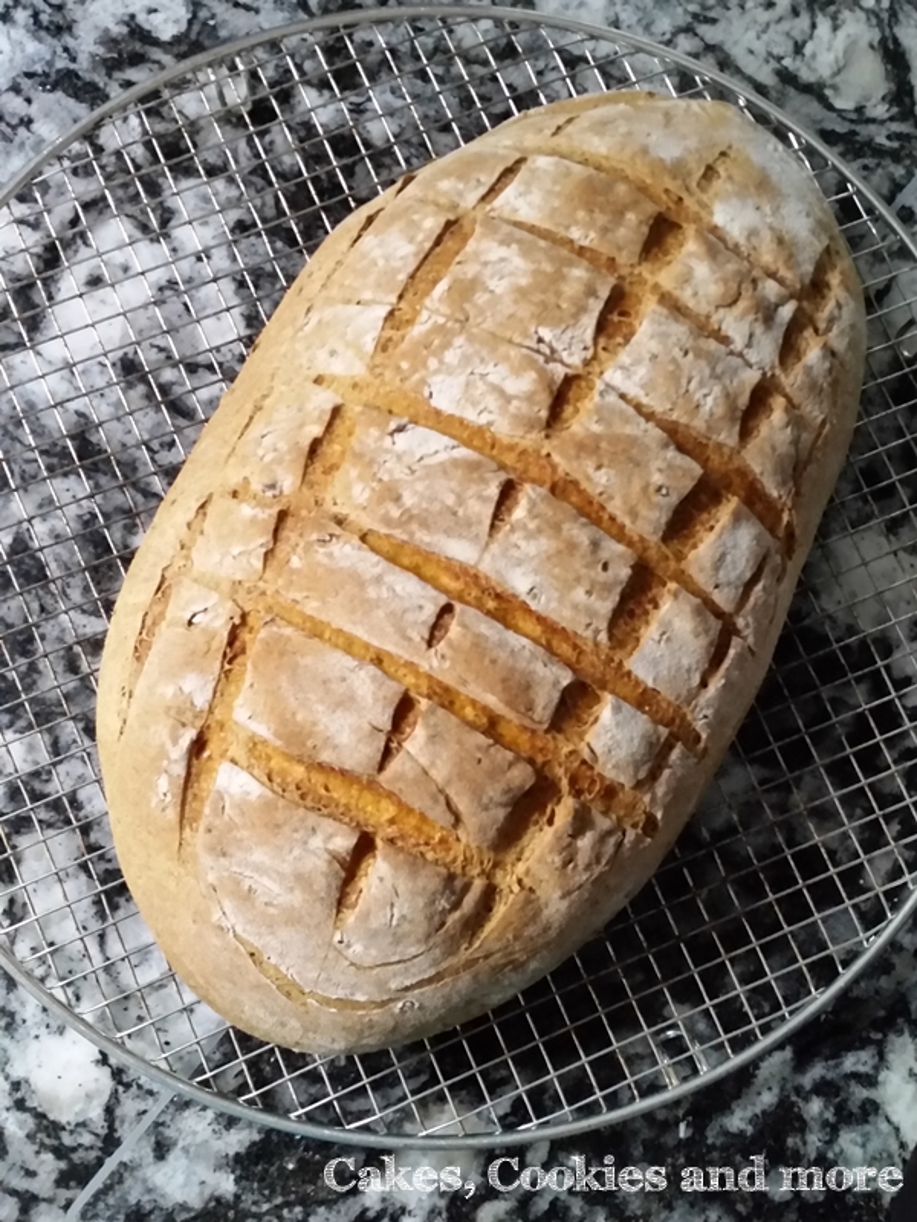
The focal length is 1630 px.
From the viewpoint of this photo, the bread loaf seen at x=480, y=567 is 422 mm away.
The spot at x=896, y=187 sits 542 mm from the camera.
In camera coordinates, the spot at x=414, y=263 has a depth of 443 mm.
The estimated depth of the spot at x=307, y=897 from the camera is 417 mm.
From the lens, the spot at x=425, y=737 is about 414 mm away.
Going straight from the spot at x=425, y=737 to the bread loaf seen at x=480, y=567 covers 46 mm.
